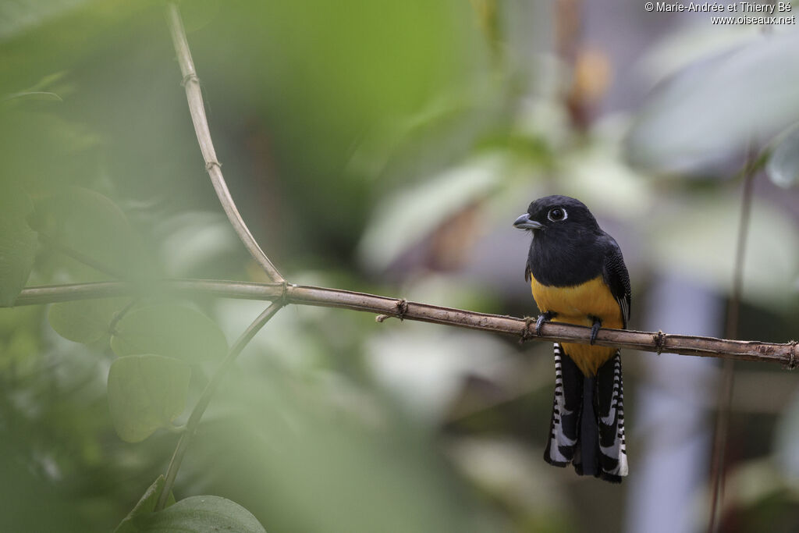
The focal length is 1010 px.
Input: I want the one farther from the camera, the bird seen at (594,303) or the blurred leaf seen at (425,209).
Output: The blurred leaf is deeper.
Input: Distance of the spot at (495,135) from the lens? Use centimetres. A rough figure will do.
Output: The depth is 118 cm.
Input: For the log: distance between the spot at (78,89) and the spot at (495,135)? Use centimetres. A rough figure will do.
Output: I get 78 cm.
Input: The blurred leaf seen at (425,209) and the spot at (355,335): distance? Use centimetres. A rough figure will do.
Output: ~23 cm
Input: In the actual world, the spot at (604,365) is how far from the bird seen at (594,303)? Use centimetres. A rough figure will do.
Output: Just about 6 cm.
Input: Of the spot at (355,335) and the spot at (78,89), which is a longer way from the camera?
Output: Looks like the spot at (355,335).
